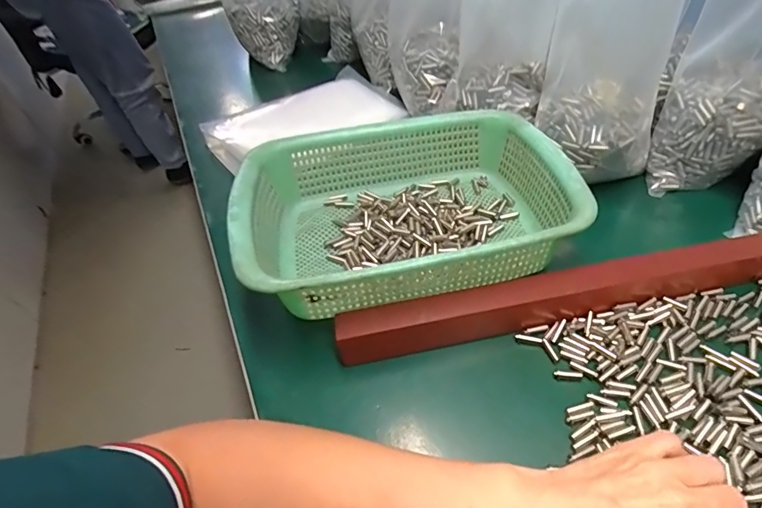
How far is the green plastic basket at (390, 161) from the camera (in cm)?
42.1
